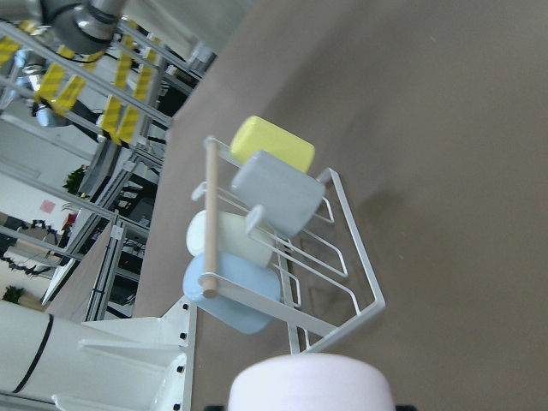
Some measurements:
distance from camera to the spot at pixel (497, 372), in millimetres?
291 millimetres or so.
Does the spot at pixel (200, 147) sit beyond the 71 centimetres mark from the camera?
yes
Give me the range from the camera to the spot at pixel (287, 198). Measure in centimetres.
41.6 centimetres or so.
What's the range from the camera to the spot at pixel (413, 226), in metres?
Estimated at 0.414 metres.
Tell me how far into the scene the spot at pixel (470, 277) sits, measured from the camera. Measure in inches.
Approximately 13.4 inches.
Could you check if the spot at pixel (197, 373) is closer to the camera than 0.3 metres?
no
